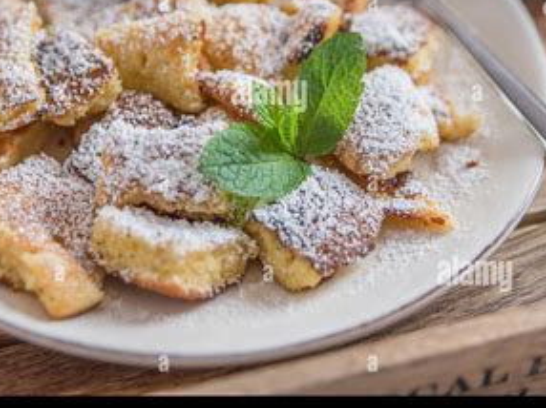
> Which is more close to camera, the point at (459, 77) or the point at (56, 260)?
The point at (56, 260) is nearer.
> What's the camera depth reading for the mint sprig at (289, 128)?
It's roughly 60.6 centimetres from the lens.
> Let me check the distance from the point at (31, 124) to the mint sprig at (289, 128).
Around 9.3 centimetres, point to point.
